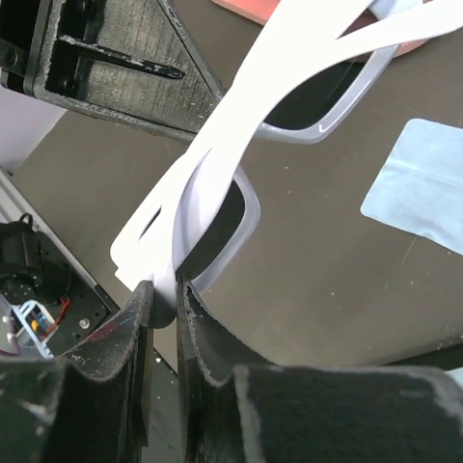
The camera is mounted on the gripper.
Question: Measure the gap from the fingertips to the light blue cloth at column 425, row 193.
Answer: 39.0 centimeters.

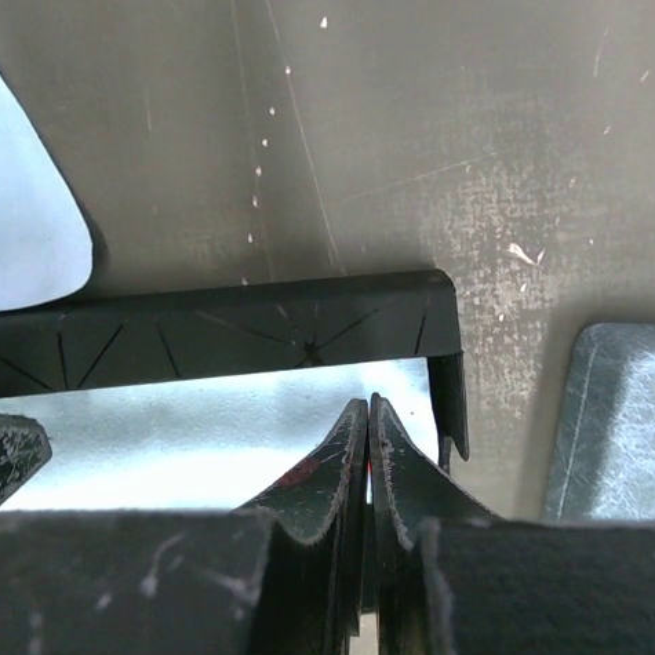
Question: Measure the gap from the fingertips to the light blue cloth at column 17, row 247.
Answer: 11.6 centimeters.

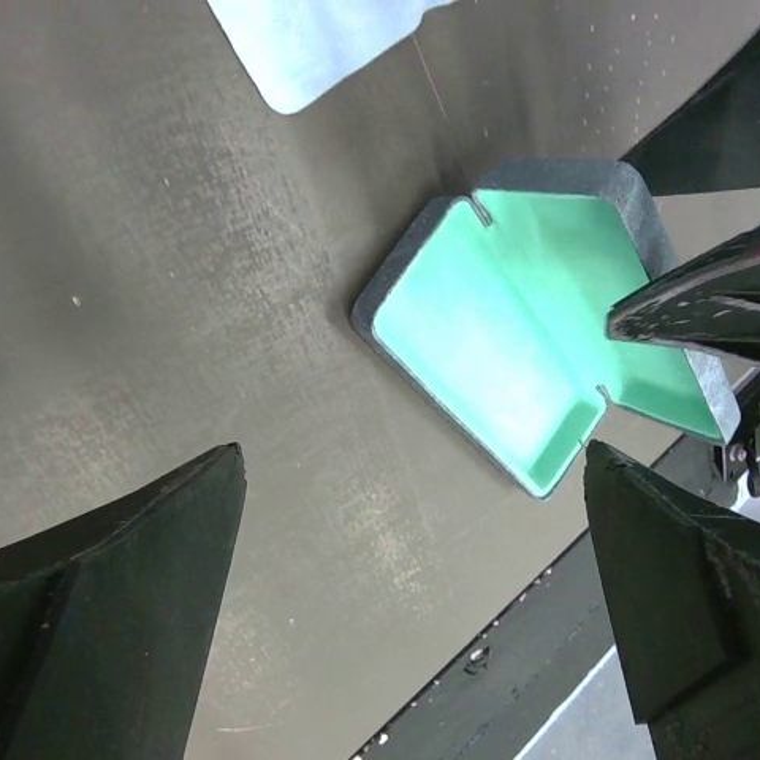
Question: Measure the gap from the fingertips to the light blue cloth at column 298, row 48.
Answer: 14.1 centimeters.

